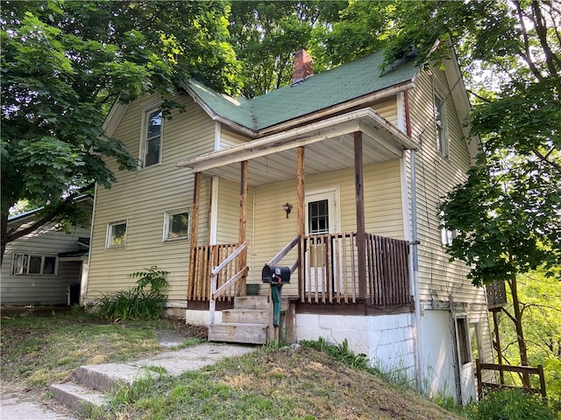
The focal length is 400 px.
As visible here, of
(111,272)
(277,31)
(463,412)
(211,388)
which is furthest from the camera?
(277,31)

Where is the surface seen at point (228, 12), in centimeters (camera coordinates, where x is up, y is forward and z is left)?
(621, 1252, 164)

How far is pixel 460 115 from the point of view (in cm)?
1240

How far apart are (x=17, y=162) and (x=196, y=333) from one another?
4867 millimetres

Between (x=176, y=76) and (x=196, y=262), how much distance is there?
5225 millimetres

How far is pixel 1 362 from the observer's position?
6.60 meters

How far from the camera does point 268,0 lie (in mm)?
23391

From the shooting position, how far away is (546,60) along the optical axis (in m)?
10.3

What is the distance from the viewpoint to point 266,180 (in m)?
10.2

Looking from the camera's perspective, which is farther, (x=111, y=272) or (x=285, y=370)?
(x=111, y=272)

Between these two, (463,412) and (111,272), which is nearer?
(463,412)

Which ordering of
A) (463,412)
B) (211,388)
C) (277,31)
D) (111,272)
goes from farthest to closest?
(277,31), (111,272), (463,412), (211,388)

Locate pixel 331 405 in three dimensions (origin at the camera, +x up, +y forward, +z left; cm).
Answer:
(-208, 423, -54)

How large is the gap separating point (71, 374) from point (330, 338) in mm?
3770

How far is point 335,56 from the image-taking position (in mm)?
15484

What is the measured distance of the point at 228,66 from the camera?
13.1 m

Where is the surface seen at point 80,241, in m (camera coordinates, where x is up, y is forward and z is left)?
(-1.42, 18.16, 9.12)

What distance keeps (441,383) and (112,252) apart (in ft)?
31.2

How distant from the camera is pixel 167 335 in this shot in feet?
25.3

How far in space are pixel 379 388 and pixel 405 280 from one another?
287 cm

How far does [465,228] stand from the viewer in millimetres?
8672

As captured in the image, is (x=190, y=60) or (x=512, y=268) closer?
(x=512, y=268)

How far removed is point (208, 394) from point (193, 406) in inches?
10.3
